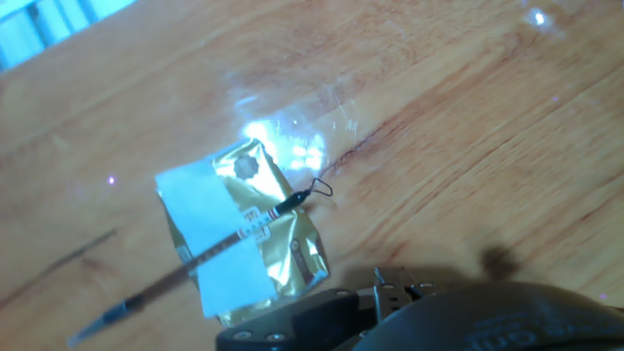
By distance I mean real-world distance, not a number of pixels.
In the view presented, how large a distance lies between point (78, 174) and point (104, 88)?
0.078 metres

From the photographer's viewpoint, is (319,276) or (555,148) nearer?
(319,276)

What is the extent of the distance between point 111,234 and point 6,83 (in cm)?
16.2

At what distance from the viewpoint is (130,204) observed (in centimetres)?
38.1

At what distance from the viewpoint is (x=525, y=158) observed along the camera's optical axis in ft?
1.273

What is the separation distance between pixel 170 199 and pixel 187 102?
9.9cm

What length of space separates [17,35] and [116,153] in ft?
0.457

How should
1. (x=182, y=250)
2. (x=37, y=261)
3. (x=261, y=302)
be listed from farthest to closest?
(x=37, y=261) → (x=182, y=250) → (x=261, y=302)

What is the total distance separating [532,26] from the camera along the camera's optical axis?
0.395 metres

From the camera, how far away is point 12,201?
38.0 cm

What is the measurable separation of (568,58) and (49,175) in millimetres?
466

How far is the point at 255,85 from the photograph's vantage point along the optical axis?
38.8 cm

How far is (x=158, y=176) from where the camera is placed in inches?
12.98

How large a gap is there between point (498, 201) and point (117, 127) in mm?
338

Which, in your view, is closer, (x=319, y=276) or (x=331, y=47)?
(x=319, y=276)

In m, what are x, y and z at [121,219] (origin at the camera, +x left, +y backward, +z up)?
(0.169, -0.380, -0.036)

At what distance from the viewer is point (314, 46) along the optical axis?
39.1cm

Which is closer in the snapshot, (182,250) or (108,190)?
(182,250)

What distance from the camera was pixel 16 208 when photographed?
379 millimetres

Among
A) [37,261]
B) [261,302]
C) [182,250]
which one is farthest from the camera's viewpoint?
[37,261]

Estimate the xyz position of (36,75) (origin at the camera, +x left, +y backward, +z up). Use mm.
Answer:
(245, -385, 89)

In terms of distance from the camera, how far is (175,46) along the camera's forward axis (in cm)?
38.9

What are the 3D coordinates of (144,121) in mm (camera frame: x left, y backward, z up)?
(151, -385, 49)
